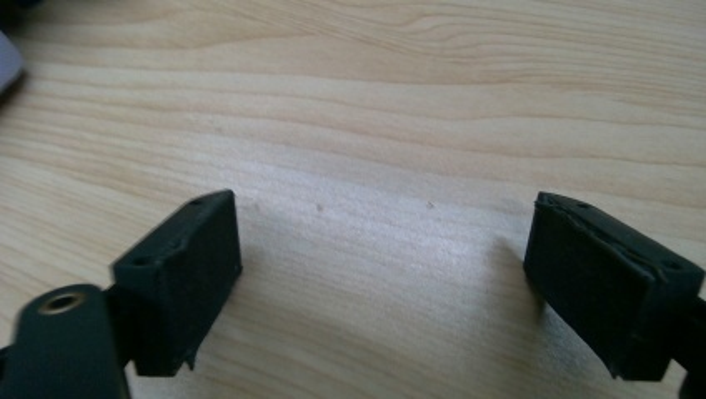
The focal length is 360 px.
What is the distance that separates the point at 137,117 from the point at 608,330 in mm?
146

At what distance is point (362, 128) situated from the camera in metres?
0.123

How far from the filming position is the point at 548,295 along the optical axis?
0.086 m

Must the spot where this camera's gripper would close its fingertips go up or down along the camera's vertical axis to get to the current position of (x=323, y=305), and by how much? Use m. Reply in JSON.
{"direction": "down", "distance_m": 0.022}

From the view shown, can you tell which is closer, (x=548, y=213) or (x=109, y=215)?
(x=548, y=213)

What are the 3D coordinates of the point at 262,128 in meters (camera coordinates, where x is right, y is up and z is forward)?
(-0.031, 0.024, 0.123)

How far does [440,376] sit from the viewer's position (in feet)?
0.291

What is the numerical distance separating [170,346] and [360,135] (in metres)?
0.083

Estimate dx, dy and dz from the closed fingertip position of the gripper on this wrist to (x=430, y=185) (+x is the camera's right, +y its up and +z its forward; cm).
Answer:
(1.5, 1.1, 0.1)

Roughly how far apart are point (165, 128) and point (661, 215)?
16.1 centimetres

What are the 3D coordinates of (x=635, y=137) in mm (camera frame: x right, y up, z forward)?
(96, 21, 122)

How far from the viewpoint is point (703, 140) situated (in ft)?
0.397

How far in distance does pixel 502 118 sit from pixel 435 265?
0.195ft

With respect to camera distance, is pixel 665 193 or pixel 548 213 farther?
pixel 665 193

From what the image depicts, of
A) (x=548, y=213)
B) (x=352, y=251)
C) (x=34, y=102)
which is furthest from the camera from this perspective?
(x=34, y=102)

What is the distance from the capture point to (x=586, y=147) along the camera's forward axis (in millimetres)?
120

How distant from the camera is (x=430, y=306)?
96 millimetres

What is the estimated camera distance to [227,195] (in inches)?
3.34

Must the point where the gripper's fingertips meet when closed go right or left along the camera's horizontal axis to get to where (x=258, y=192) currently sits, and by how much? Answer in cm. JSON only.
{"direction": "left", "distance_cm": 3.8}

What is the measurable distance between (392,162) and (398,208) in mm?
17

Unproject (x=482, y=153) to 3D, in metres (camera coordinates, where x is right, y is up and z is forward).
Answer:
(0.042, 0.015, 0.118)

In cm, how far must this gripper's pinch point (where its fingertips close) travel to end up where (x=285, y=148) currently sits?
3.9

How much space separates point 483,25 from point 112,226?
0.153m

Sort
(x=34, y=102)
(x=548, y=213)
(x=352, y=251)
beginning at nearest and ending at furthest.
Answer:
1. (x=548, y=213)
2. (x=352, y=251)
3. (x=34, y=102)

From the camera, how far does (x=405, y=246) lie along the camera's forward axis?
0.341ft

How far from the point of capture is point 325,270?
3.97 inches

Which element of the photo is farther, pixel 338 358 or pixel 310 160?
pixel 310 160
